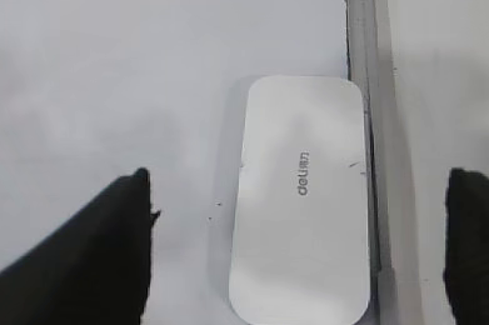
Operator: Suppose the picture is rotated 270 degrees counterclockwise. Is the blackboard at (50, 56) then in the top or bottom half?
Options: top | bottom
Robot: top
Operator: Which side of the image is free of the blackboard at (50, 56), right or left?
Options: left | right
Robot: right
